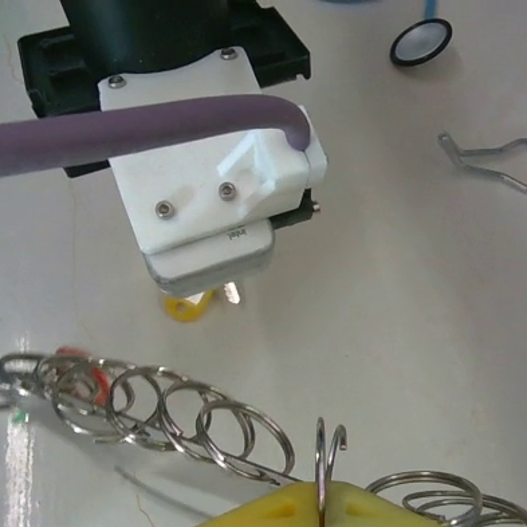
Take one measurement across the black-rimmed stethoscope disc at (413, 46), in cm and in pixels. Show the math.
Real size ≈ 4.6 cm
Opposite edges: (390, 58), (451, 27)
Size in the image = √((451 − 390)² + (58 − 27)²) = 68 px
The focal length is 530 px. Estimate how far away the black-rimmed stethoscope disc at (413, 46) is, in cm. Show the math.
Distance from the camera = focal length × real size / size in the image = 530 × 4.6 / 68 = 35.9 cm
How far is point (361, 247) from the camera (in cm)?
31.5
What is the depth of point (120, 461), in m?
0.248
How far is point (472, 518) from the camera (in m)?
0.253
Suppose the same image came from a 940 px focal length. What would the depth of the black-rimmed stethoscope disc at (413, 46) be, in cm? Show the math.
Distance from the camera = focal length × real size / size in the image = 940 × 4.6 / 68 = 63.6 cm
